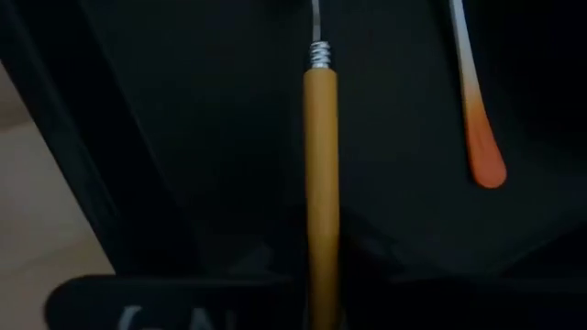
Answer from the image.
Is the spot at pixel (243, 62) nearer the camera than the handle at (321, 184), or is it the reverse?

Of the spot at pixel (243, 62) and the handle at (321, 184), the lower depth value goes to the handle at (321, 184).

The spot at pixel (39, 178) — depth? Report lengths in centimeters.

The distance from the camera to the spot at pixel (39, 178) comes out to 11.2 centimetres.

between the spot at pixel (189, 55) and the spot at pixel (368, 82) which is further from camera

Looking at the spot at pixel (189, 55) and the spot at pixel (368, 82), the one further back is the spot at pixel (368, 82).

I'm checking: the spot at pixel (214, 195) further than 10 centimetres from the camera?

yes

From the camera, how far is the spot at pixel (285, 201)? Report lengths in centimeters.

The camera depth at the spot at pixel (285, 201) is 14.2 centimetres.

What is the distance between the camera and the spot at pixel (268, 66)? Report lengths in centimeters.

From the lens, the spot at pixel (268, 66) is about 13.1 centimetres away.

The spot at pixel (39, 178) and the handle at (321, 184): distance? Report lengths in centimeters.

A string stretched from the spot at pixel (39, 178) to the handle at (321, 184) would measure 10.9 centimetres.

